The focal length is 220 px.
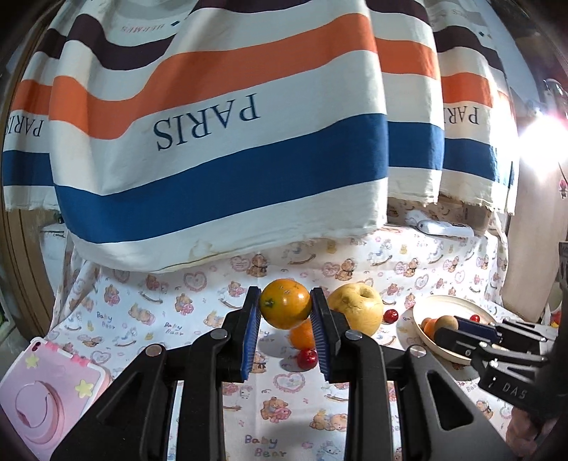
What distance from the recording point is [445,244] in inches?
13.03

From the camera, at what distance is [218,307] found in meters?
0.31

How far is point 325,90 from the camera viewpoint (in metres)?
0.18

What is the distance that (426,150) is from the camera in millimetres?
226

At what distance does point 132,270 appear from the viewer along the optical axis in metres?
0.20

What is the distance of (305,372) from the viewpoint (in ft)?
0.74

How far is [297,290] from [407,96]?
11.52 inches

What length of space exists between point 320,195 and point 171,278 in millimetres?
242

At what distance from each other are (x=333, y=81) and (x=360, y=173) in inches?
4.02

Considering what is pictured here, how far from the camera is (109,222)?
0.19 meters

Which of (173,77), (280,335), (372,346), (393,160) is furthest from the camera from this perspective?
(280,335)

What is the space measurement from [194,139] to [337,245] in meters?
0.24

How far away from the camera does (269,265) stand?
307mm

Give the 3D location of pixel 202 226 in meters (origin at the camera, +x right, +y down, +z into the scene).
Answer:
(-0.087, -0.011, 0.224)

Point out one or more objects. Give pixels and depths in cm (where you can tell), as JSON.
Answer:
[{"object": "greenish-orange citrus fruit", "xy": [285, 304], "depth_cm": 10.2}, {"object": "pink case", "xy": [46, 397]}]

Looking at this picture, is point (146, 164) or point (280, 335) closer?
point (146, 164)

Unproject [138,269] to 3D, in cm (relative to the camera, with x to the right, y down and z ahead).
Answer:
(-16.3, 3.7, 20.5)

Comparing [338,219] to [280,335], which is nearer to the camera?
[338,219]
